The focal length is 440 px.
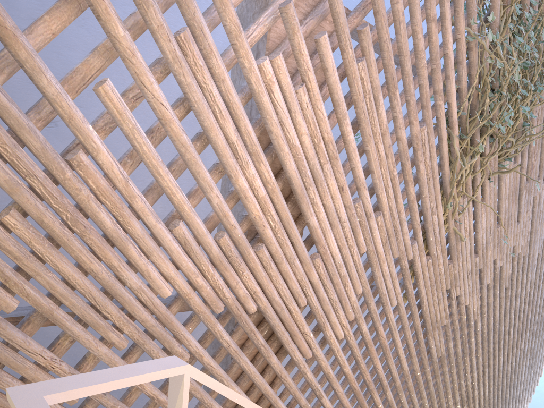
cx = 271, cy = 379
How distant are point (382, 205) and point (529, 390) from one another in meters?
4.24

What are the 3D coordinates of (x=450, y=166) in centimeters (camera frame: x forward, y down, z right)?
(176, -86, 72)

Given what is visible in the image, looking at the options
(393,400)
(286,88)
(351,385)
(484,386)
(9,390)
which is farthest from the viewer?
(484,386)

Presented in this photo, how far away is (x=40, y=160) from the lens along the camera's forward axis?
74 centimetres

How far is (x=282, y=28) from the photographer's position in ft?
3.48

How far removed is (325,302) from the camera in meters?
1.47

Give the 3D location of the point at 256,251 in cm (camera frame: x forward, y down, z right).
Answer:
(117, -34, -4)

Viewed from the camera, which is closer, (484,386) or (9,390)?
(9,390)

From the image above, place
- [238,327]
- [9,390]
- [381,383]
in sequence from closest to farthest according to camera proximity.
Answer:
[9,390] < [238,327] < [381,383]

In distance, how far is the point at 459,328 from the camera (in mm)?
2645

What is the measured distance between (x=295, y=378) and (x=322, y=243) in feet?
1.68

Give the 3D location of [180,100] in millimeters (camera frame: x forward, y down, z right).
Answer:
(928, -594, -195)

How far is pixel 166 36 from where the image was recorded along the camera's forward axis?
80 centimetres

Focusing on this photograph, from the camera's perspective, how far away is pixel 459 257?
211 centimetres

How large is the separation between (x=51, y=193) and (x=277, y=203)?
1.89 ft

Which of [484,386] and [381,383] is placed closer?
[381,383]

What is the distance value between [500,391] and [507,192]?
2.08 metres

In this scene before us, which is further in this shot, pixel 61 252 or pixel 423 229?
pixel 61 252

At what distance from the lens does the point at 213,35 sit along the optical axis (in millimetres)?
2329

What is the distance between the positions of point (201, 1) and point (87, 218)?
209 cm

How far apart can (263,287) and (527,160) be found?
1879 millimetres

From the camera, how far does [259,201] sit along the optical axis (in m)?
1.11

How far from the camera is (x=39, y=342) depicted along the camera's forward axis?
2394 mm
